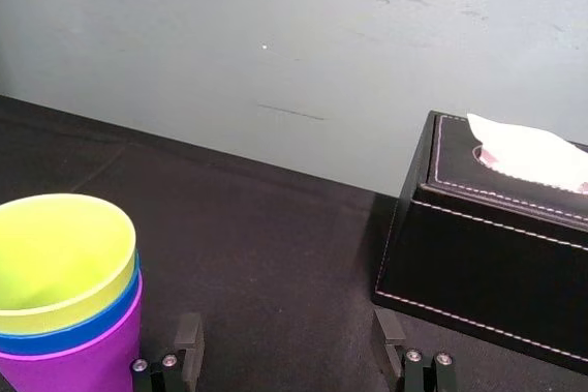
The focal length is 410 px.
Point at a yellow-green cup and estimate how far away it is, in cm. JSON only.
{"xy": [35, 265], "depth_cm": 17.2}
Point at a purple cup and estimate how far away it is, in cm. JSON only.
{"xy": [79, 391], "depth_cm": 15.4}
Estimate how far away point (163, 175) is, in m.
0.379
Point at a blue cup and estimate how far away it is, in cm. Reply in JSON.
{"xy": [63, 339], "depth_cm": 13.0}
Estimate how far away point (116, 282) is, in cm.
13.6
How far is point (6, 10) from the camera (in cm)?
73.4
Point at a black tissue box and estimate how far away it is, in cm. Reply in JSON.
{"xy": [486, 258], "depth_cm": 22.6}
